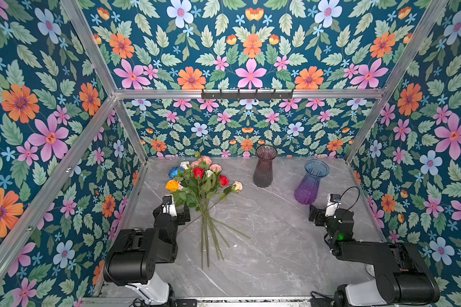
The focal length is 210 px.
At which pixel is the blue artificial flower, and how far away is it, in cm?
(173, 173), 103.7 cm
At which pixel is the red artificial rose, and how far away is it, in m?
(197, 171), 1.044 m
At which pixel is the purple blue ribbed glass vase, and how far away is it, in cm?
(306, 192), 96.7 cm
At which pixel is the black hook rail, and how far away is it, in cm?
(274, 95), 91.9 cm
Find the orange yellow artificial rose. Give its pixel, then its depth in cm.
(172, 185), 104.9 cm
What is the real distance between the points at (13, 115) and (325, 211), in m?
0.998
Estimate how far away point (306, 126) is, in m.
1.102
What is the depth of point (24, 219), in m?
0.544
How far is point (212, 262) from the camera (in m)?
0.862
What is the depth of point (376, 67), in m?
0.875
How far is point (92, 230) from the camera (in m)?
0.849
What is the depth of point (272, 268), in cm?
85.1
